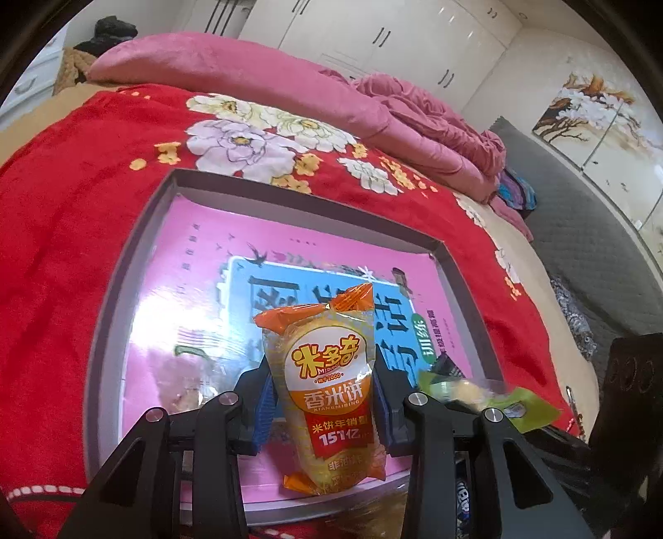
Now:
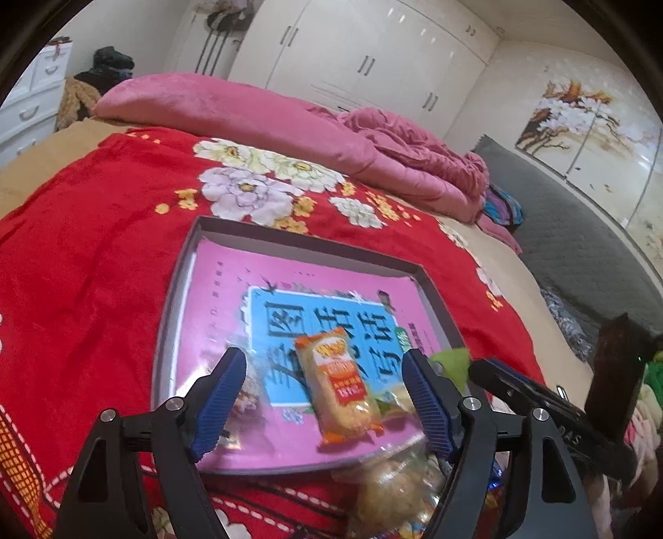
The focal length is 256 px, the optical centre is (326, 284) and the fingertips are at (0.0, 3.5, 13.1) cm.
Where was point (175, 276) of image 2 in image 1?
[130, 241]
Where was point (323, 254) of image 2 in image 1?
[328, 219]
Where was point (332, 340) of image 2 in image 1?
[334, 329]
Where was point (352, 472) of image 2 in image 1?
[351, 522]
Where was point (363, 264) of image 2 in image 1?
[376, 235]
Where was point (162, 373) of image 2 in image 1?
[105, 375]
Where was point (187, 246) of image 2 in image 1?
[155, 204]
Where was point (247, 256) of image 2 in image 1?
[232, 218]
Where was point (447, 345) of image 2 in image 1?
[469, 339]
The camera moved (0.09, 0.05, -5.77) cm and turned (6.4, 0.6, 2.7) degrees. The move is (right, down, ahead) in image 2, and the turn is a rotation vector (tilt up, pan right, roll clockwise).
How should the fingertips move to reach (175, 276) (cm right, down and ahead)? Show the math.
Same point in image 1: (130, 241)
Lens distortion: too large to triangulate
Estimated depth ≈ 17.3 cm
Right of the camera ≈ -11.7 cm
Down from the camera ≈ -0.6 cm
From the fingertips = (right, down, depth) - fingertips = (-11.7, -0.6, 17.3) - (0.0, 3.5, 13.1) = (-11.7, -4.1, 4.2) cm
Between the fingers? no
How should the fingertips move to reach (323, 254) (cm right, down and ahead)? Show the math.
Same point in image 1: (328, 219)
Lens distortion: small
With the camera's turn undone = (328, 219) rotated by (-6.4, -0.6, -2.7) degrees = (323, 249)
Parallax in y = 249 - 254 = -5 px, too small to triangulate
Estimated depth ≈ 30.4 cm
Right of the camera = (x - centre x) · depth / focal length = (323 - 326) · 30.4 / 256 = -0.4 cm
Down from the camera = (y - centre y) · depth / focal length = (254 - 284) · 30.4 / 256 = -3.6 cm
From the fingertips = (right, down, depth) - fingertips = (-0.4, -3.6, 30.4) - (0.0, 3.5, 13.1) = (-0.4, -7.1, 17.3) cm
Between the fingers? no
